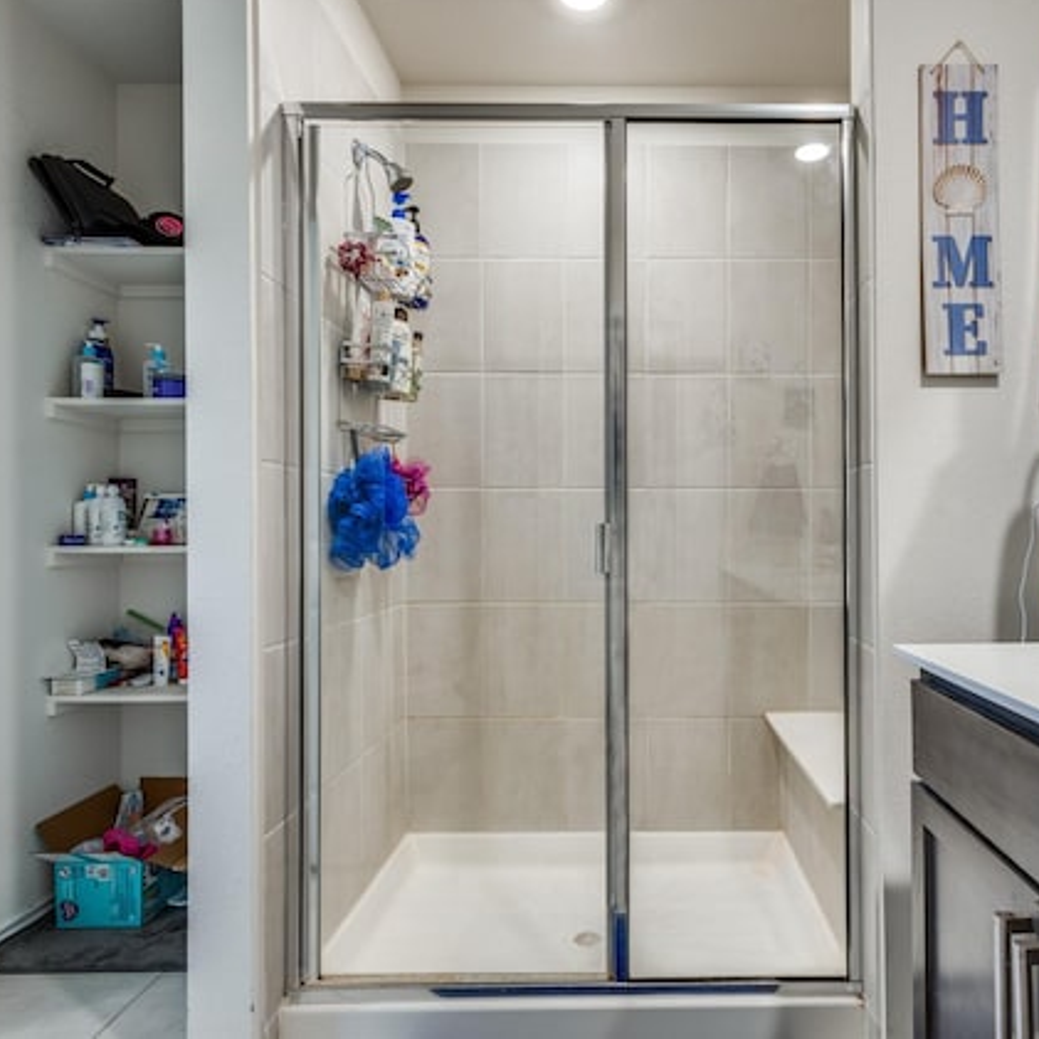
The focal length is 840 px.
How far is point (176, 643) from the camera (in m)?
2.423
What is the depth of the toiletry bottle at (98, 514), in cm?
234.4
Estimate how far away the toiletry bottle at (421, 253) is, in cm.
189.8
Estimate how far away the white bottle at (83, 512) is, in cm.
235.4
